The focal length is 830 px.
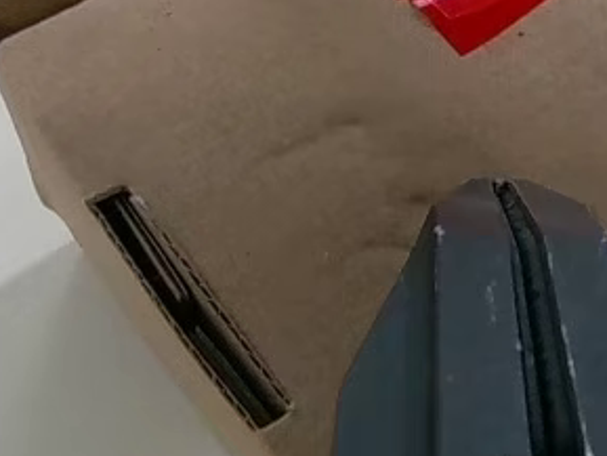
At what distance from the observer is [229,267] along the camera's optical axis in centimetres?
10.1

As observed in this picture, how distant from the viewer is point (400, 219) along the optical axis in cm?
10.3

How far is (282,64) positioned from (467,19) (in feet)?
0.090

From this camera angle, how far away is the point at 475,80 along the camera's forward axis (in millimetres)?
111

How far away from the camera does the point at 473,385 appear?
0.061 m

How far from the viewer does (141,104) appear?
11.0 centimetres

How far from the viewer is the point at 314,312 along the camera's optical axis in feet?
0.322

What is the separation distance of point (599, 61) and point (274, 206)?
51 millimetres

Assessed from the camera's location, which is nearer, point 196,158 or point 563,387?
point 563,387

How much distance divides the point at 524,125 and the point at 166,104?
0.047m

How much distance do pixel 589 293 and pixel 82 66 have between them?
7.4 centimetres

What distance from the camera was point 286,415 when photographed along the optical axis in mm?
95

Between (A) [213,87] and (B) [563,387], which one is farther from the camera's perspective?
(A) [213,87]

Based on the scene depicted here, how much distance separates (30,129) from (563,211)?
6.7 cm

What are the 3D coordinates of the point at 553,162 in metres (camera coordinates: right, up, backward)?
(0.033, 0.009, -0.106)

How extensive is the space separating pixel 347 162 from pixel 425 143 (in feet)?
0.035

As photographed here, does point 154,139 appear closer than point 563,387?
No

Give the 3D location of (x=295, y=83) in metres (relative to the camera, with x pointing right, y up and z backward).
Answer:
(-0.001, 0.019, -0.111)

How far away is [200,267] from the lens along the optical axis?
0.102m

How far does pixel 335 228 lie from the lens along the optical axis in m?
0.102

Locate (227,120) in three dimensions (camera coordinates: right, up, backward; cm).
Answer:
(-1.0, 1.4, -10.9)
